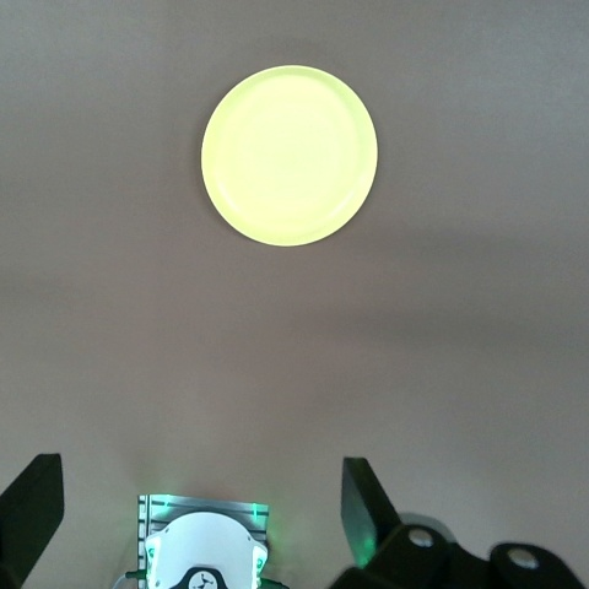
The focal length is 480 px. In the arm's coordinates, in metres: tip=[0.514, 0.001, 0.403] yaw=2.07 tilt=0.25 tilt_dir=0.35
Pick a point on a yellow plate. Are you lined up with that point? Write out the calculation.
Yellow plate: pixel (288, 160)
Where the gripper would land: (237, 224)
Offset right in the image ≈ 0.056 m
Offset up in the image ≈ 0.070 m
Image right, in the arm's axes = (cos(yaw), sin(yaw)) = (cos(2.07), sin(2.07)) = (-0.479, 0.878)
Image up, in the arm's axes = (-sin(yaw), cos(yaw)) = (-0.878, -0.479)
Move = offset right * image right + offset up * image up = 0.056 * (-0.479, 0.878) + 0.070 * (-0.878, -0.479) = (-0.088, 0.016) m
Target = tip + move = (0.514, 0.001) + (-0.088, 0.016) = (0.426, 0.017) m
Length of the move = sqrt((-0.088)^2 + 0.016^2) = 0.089 m
Lined up (within 0.02 m)? 0.089 >= 0.02, so no
